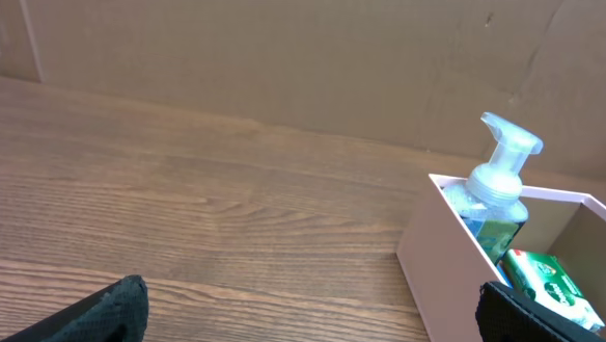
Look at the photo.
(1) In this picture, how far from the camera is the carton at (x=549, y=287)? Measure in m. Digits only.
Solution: 0.318
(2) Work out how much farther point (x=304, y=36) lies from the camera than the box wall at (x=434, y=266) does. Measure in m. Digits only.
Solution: 0.249
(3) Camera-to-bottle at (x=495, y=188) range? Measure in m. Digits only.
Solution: 0.275
